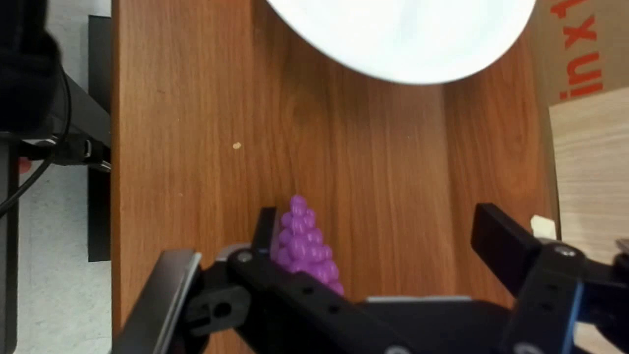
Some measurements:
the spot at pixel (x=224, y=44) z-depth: 254 mm.
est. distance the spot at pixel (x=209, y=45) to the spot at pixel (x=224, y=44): 11 mm.
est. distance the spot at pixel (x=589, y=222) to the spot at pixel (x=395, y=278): 187 mm.
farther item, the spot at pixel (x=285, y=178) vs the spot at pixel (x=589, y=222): The spot at pixel (x=589, y=222).
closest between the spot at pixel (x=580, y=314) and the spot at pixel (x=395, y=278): The spot at pixel (x=580, y=314).
